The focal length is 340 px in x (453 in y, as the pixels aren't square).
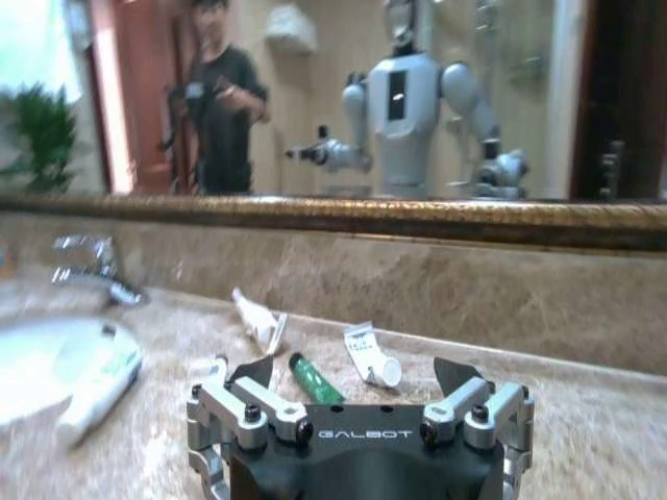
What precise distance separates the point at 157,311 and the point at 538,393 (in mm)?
707

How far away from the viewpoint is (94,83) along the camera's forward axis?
1.681 meters

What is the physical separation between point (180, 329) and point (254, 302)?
0.147m

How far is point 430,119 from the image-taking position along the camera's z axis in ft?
4.334

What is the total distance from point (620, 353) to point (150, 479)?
0.608 metres

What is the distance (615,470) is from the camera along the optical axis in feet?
1.110

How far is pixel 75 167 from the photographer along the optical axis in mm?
1490

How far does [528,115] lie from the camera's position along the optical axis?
2464 mm

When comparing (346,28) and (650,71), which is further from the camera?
(346,28)

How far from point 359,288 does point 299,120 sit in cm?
265.7

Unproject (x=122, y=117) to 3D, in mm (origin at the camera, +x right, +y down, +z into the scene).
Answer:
(-1588, -780, 2494)

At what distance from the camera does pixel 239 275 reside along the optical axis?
2.368ft

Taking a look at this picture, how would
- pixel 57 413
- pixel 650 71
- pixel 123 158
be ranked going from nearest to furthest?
1. pixel 57 413
2. pixel 650 71
3. pixel 123 158

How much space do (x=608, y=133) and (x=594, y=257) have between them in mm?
1191

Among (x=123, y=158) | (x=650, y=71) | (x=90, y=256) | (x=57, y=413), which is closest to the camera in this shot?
(x=57, y=413)

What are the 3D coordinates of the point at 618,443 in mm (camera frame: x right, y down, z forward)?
(308, 152, 367)

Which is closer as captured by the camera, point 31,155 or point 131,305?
point 131,305

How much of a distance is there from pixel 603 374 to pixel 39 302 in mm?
1132

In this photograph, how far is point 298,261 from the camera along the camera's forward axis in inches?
25.93

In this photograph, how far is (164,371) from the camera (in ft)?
1.719

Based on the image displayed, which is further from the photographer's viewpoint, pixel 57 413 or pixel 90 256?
pixel 90 256

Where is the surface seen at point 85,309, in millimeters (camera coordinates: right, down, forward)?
(-578, 91, 775)

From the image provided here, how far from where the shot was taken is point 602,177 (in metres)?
1.356
